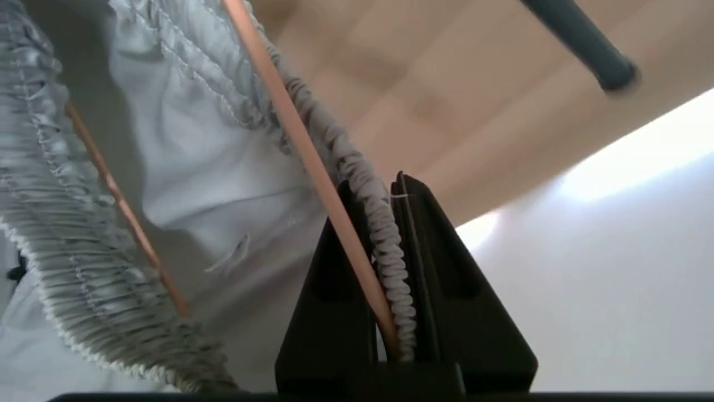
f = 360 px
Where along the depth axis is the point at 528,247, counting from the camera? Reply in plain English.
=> 74.7 cm or so.
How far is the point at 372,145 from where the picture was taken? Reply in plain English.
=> The camera is 68.6 cm from the point at 372,145.
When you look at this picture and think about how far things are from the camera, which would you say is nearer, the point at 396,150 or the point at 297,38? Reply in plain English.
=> I'd say the point at 297,38.
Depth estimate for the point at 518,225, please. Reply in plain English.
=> 77.2 cm from the camera.
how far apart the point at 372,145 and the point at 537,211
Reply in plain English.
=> Estimated: 36.9 cm.
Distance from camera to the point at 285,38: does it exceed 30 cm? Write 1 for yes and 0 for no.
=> 1
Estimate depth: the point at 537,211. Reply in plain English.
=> It's about 74.3 cm away.
